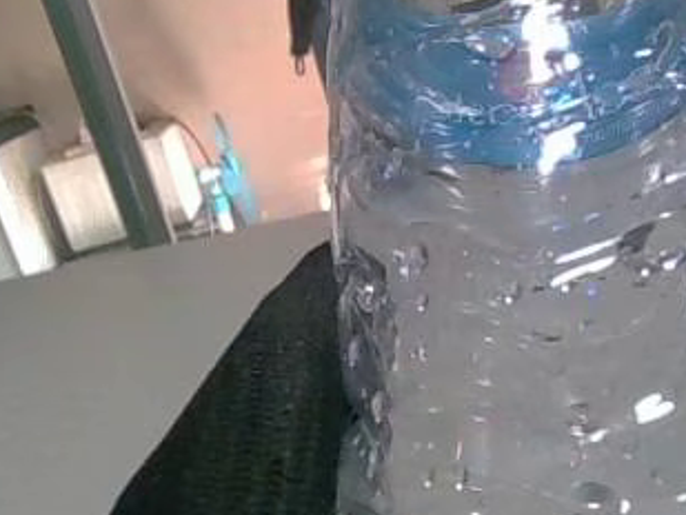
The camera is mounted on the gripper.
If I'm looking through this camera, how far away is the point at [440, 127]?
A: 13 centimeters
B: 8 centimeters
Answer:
B
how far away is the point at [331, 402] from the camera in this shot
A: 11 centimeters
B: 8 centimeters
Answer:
B
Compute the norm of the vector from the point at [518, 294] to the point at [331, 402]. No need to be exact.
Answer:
2 centimeters
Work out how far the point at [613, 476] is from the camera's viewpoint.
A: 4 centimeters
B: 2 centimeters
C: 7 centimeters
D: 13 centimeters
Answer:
C
